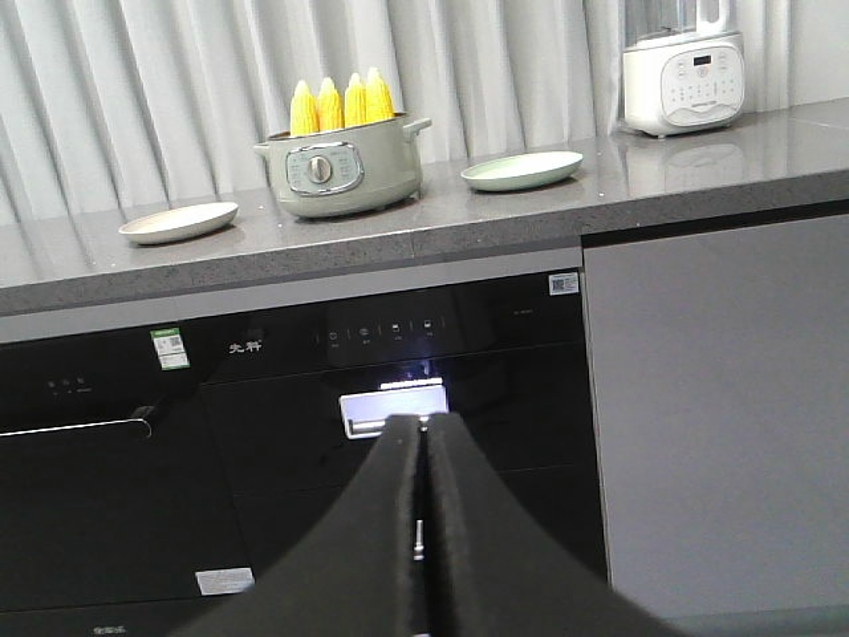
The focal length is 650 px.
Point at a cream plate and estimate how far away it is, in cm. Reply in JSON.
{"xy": [175, 228], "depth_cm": 104.3}
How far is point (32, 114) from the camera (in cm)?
153.8
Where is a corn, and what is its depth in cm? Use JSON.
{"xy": [301, 113], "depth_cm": 110.7}
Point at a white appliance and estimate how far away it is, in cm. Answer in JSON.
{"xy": [685, 76], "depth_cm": 119.2}
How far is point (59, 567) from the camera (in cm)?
115.1
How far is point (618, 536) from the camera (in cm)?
105.4
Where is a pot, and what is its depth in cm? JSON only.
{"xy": [354, 169], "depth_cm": 98.1}
